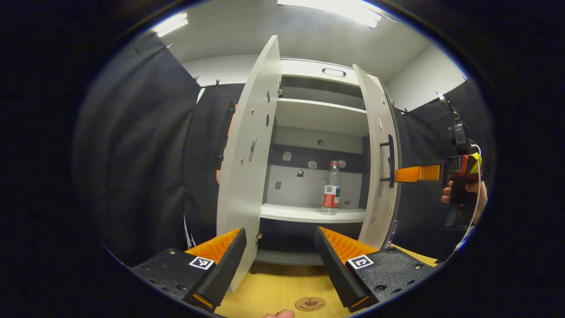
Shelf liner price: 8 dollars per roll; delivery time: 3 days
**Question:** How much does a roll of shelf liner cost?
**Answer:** 8 dollars per roll

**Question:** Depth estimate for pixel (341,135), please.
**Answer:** 72.3 cm

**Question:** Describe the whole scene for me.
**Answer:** A wide-angle view shows a pale cabinet with its doors open and a labelled bottle on one of its shelves. Orange and black gripper jaws with printed square markers reach in from the bottom, and a hand holds another orange and black device on the right. Dark curtains hang on both sides under bright ceiling lights.

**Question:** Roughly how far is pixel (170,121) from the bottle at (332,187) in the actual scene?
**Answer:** 98.6 cm

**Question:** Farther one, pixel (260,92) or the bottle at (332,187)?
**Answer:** The bottle at (332,187)

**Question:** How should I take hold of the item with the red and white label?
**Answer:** Grip it gently around the middle and keep it upright, so that it isn't crushed or tipped over.

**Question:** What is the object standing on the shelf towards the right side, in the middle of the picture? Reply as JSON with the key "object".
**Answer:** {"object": "bottle"}

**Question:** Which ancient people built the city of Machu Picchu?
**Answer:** Machu Picchu was built by the Inca in the 15th century.

